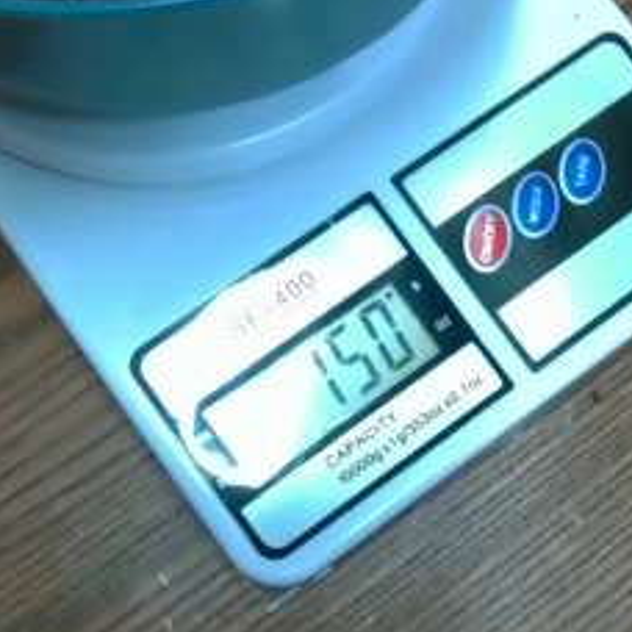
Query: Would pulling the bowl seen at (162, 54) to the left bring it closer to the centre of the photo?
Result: no
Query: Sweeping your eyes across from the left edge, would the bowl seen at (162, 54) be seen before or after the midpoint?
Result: before
